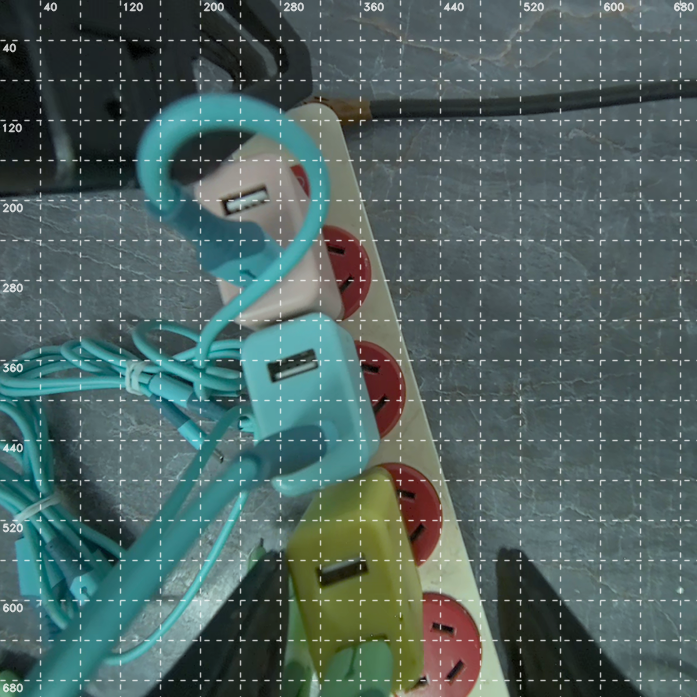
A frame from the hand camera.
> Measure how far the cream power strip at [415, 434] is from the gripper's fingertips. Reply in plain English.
The separation between the fingertips and the cream power strip at [415, 434] measures 56 mm.
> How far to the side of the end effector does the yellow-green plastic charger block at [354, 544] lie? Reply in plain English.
The left/right displacement of the yellow-green plastic charger block at [354, 544] relative to the tool tip is 9 mm to the left.
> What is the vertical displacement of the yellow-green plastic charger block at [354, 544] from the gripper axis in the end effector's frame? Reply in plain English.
In the end effector frame, the vertical misalignment between the approach axis and the yellow-green plastic charger block at [354, 544] is 11 mm up.
